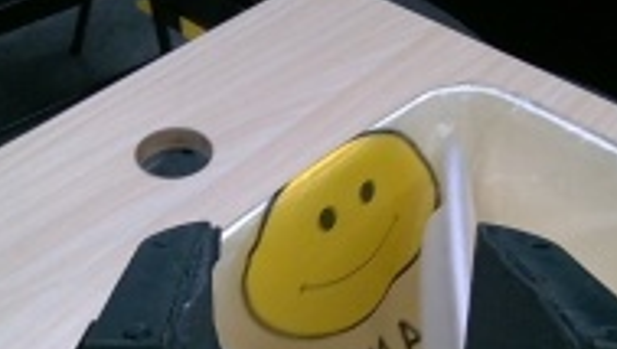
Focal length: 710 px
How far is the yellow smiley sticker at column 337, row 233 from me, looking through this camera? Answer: Along the camera's viewing axis, the yellow smiley sticker at column 337, row 233 is 0.241 metres out.
